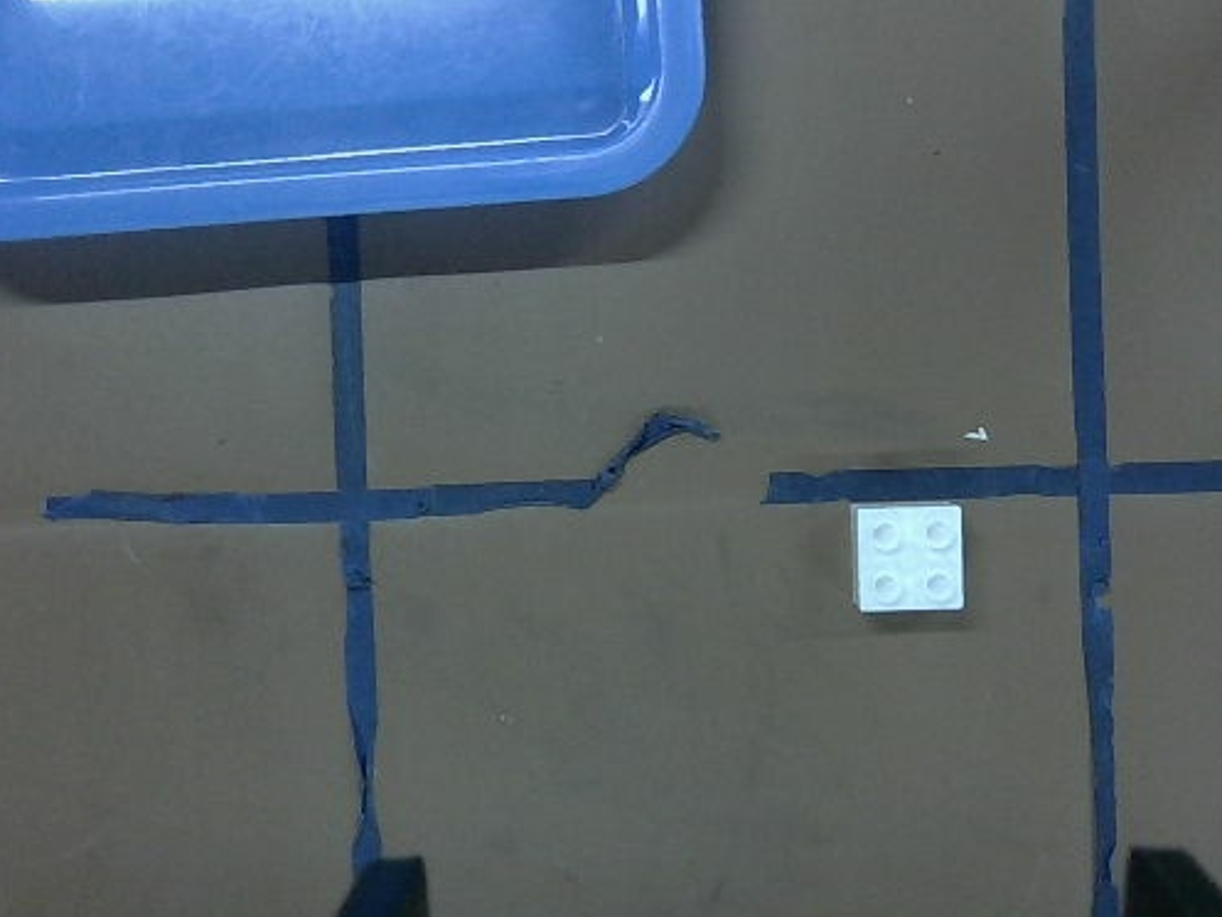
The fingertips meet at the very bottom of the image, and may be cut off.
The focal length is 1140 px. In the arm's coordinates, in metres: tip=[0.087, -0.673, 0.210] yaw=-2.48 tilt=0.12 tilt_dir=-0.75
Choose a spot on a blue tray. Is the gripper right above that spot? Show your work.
Blue tray: pixel (136, 52)
Going straight down, the gripper lands at: (739, 668)
Offset right in the image ≈ -0.194 m
Offset up in the image ≈ 0.203 m
Image right, in the arm's axes = (cos(yaw), sin(yaw)) = (cos(-2.48), sin(-2.48)) = (-0.789, -0.614)
Image up, in the arm's axes = (-sin(yaw), cos(yaw)) = (0.614, -0.789)
Move = offset right · image right + offset up · image up = -0.194 · (-0.789, -0.614) + 0.203 · (0.614, -0.789) = (0.278, -0.041) m
New position = tip + move = (0.087, -0.673) + (0.278, -0.041) = (0.365, -0.714) m
Distance to move = √(0.278² + (-0.041)²) = 0.281 m
Lined up (within 0.02 m)? 0.281 ≥ 0.02, so no
